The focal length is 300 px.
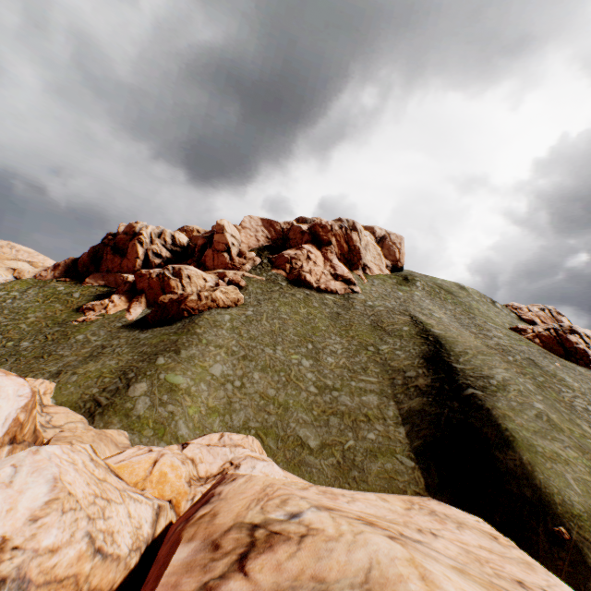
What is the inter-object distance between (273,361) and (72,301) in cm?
3194

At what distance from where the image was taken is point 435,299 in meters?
55.2

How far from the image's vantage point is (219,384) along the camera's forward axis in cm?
2472

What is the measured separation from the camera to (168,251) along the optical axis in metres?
54.8

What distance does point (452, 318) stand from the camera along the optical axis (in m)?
48.5

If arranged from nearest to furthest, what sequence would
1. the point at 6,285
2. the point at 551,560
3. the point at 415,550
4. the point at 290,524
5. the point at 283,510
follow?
the point at 415,550 < the point at 290,524 < the point at 283,510 < the point at 551,560 < the point at 6,285

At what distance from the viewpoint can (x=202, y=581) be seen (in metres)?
5.05

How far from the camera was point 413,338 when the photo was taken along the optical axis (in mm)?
34938

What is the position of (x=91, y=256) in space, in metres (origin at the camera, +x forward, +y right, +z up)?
(49.88, -34.37, 6.62)

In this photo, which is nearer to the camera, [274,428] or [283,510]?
[283,510]

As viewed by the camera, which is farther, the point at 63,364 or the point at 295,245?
the point at 295,245

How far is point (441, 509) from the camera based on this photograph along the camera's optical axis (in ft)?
35.4

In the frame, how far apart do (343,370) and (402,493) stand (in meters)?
13.1

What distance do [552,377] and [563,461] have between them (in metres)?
23.2

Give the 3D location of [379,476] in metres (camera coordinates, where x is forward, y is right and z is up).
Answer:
(18.45, 5.28, -11.33)

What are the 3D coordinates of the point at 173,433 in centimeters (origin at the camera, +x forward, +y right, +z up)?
(1953, -809, -912)

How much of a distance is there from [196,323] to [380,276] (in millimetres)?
39516

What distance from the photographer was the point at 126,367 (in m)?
24.4

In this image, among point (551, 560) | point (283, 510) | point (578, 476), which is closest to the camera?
point (283, 510)

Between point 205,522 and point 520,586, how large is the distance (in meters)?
6.54

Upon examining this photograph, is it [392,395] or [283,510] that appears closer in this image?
[283,510]

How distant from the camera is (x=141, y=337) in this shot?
30.2 m

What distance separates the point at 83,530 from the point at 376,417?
21042 millimetres
